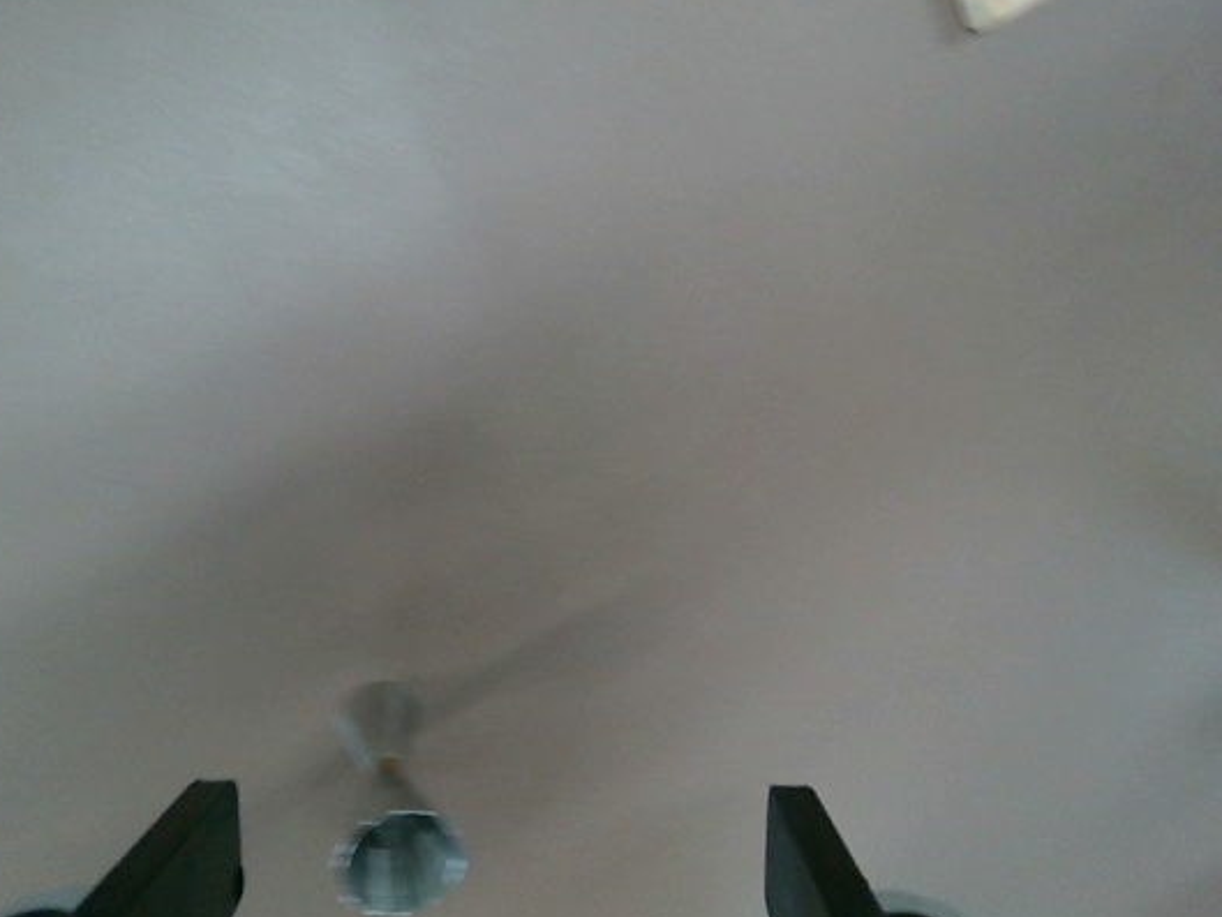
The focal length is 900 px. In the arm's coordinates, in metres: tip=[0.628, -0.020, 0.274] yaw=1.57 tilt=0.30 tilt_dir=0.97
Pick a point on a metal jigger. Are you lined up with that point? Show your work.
Metal jigger: at (400, 860)
Going straight down, the gripper lands at: (394, 449)
Gap right in the picture ≈ -0.016 m
Gap up in the picture ≈ -0.143 m
Picture right, in the arm's axes = (cos(yaw), sin(yaw)) = (cos(1.57), sin(1.57)) = (0.001, 1.000)
Picture up, in the arm's axes = (-sin(yaw), cos(yaw)) = (-1.000, 0.001)
Move = gap right * picture right + gap up * picture up = -0.016 * (0.001, 1.000) + (-0.143) * (-1.000, 0.001) = (0.143, -0.016) m
Target = tip + move = (0.628, -0.020) + (0.143, -0.016) = (0.771, -0.036) m
Length of the move = sqrt(0.143^2 + (-0.016)^2) = 0.144 m
Lined up (within 0.02 m)? 0.144 >= 0.02, so no
